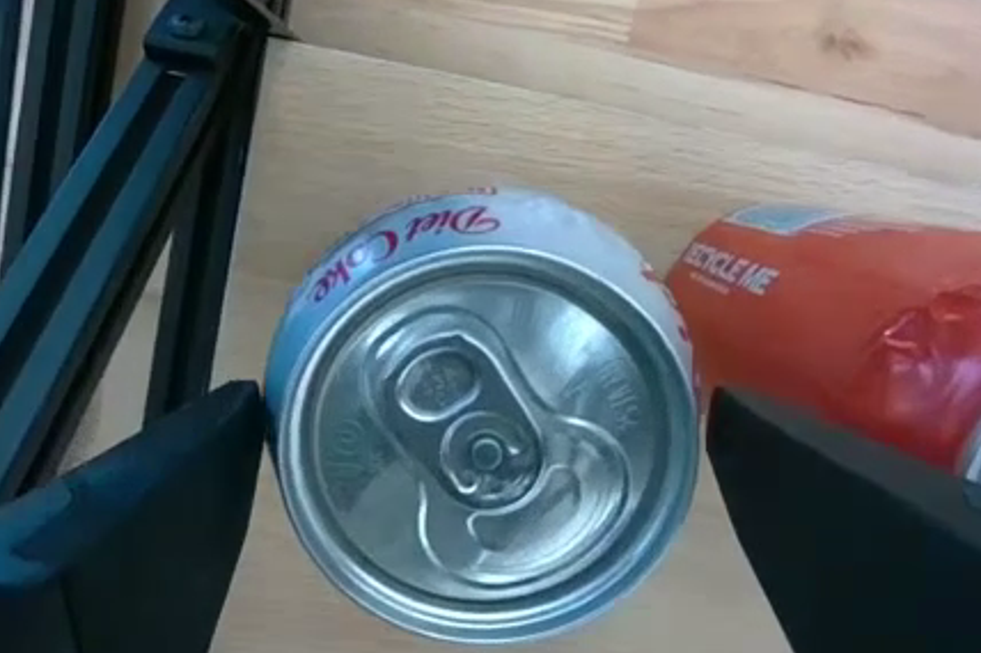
Prompt: Is a leftward sweep from the image centre the one that risks meeting the red can at (920, 360)?
Response: No

Prompt: Which way should the camera turn, right or left, for the red can at (920, 360) to still be visible after whatever is at the centre of the current view has left the frame?
Response: Right

